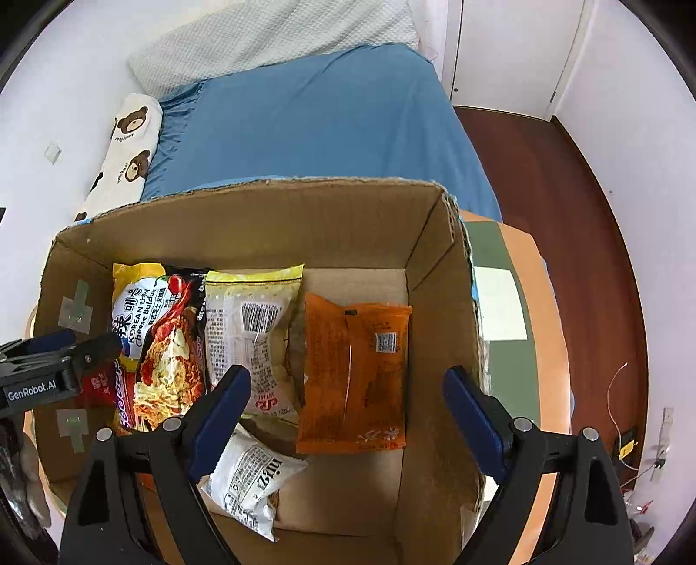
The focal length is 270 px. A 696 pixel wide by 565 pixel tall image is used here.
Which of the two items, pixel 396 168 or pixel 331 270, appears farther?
pixel 396 168

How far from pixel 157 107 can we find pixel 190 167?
669mm

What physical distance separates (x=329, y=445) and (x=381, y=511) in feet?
0.269

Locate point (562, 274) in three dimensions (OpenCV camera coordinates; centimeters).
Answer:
(121.8, -12.0, 114.2)

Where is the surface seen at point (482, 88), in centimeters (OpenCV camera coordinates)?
(101.6, -154.6, 134.8)

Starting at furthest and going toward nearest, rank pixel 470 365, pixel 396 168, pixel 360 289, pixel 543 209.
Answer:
1. pixel 543 209
2. pixel 396 168
3. pixel 360 289
4. pixel 470 365

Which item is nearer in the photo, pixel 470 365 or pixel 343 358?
pixel 470 365

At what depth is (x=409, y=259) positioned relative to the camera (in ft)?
0.680

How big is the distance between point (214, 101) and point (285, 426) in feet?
4.472

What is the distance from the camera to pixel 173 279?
212mm

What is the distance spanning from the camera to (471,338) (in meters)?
0.107

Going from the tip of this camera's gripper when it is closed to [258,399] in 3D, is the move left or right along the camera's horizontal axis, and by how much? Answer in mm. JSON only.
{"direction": "left", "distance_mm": 66}

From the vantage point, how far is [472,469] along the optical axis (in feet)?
0.287

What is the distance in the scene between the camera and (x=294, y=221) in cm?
16.3

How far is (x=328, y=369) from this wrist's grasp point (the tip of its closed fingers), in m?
0.064

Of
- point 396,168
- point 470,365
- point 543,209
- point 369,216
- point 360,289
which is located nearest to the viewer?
point 470,365

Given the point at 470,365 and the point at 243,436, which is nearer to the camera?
the point at 470,365

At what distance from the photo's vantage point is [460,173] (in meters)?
0.666

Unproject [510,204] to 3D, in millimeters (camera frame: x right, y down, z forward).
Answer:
(938, -518, 1265)

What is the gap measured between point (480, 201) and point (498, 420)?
28.77 inches

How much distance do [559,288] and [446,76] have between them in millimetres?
1583

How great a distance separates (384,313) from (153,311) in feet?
0.664

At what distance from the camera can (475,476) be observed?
3.31 inches

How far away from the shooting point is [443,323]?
14.1 centimetres

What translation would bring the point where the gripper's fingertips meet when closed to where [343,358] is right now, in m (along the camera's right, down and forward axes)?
(-0.003, 0.010, 0.062)

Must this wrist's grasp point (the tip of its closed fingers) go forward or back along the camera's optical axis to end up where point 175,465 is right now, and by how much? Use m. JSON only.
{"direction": "back", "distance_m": 0.079}

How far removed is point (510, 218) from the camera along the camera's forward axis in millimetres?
1241
